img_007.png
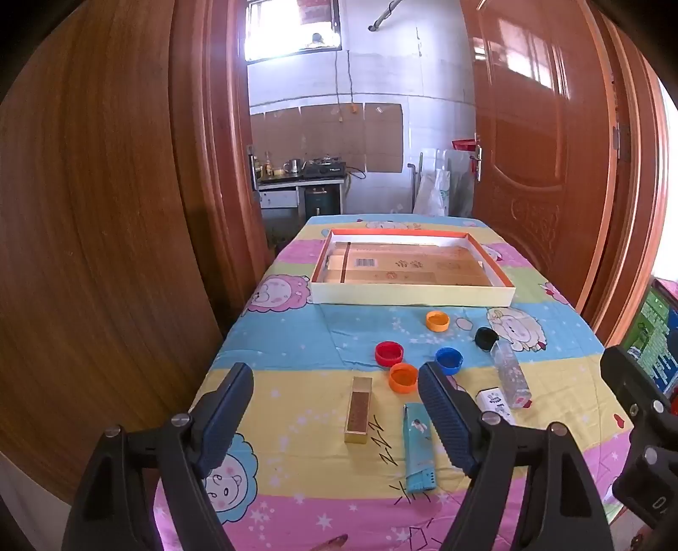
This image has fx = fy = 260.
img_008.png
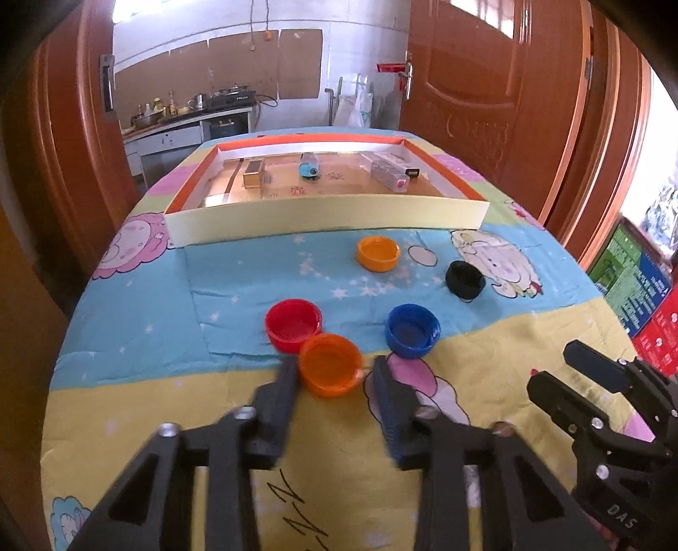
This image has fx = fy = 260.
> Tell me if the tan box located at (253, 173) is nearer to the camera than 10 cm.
No.
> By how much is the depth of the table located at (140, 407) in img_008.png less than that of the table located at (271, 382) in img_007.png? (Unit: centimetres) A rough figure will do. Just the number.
15
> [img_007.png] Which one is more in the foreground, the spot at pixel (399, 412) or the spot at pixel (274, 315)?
spot at pixel (399, 412)
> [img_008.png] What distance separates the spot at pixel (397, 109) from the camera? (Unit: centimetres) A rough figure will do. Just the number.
134
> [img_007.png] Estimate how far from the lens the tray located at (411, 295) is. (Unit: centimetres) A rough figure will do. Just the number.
34
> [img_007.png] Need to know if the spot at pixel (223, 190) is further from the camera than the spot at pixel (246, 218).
No.
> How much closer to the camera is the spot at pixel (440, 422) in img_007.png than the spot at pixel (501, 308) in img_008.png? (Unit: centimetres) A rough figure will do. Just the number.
8
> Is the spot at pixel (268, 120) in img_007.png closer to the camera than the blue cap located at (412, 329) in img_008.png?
No.
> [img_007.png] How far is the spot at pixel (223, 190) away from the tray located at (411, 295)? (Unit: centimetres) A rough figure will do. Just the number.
30
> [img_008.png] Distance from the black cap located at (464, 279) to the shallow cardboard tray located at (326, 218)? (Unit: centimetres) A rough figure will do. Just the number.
12
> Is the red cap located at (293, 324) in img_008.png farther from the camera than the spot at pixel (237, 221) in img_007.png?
No.
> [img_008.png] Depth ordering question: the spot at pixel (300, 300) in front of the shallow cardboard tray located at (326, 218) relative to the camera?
Yes.
